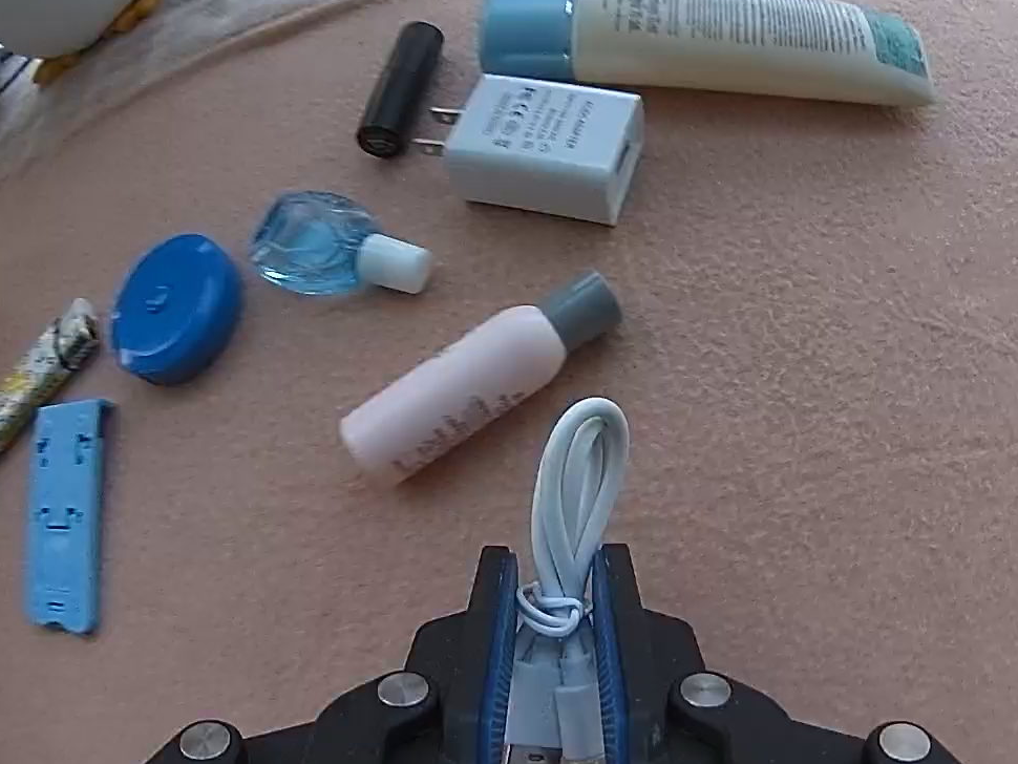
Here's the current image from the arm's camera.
Relative to the white charger near <558, 149>, how far left/right, up/down and forward/back is the pink bottle near <459, 390>, using the camera's directions?
Answer:
left 0.023 meters; down 0.062 meters; back 0.011 meters
Is the pink bottle too wide to fit in the gripper, which opens to 0.008 meters?
Answer:
yes
